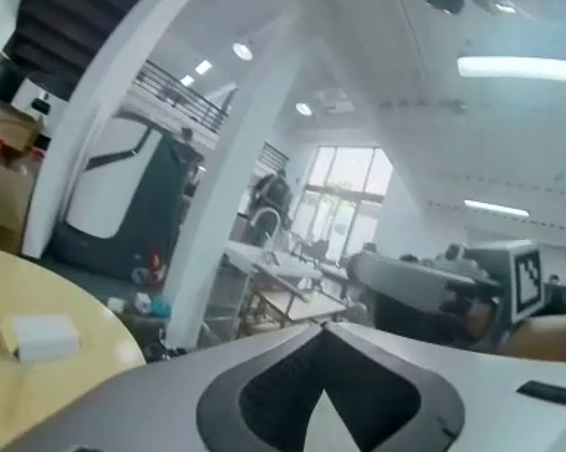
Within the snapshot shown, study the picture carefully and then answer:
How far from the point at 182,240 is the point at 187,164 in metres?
0.52

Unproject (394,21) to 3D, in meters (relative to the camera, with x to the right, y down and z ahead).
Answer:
(0.817, -1.652, 1.231)

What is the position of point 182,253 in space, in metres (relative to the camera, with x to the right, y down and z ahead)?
(-0.605, 0.169, 1.323)

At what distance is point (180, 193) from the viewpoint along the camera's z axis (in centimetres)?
148.4

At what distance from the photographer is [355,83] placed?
1924mm

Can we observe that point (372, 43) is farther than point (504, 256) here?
Yes

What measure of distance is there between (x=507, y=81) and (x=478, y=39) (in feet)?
1.73

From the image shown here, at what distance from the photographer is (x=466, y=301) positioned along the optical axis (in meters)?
0.13

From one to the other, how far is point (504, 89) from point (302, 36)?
6.111 ft

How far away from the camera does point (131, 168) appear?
127.6 cm

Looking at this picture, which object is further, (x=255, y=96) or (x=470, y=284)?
(x=255, y=96)

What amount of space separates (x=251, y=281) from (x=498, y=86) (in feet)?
8.50

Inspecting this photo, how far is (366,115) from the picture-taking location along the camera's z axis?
7.588ft

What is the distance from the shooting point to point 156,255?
1.45 m

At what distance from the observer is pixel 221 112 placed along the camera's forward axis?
657.8 centimetres

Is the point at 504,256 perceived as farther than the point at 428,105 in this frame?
No

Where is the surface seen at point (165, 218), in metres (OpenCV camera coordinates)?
(-0.781, -0.042, 1.454)

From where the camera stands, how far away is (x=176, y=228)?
1.54 m

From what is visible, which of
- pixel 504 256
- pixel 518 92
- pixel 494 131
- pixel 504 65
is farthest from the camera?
pixel 494 131

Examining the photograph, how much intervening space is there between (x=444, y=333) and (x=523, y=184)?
408.5 centimetres

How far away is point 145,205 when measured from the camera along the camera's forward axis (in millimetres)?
1361

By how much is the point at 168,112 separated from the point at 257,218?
5490 mm

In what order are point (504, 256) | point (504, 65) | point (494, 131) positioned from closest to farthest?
point (504, 256) → point (504, 65) → point (494, 131)
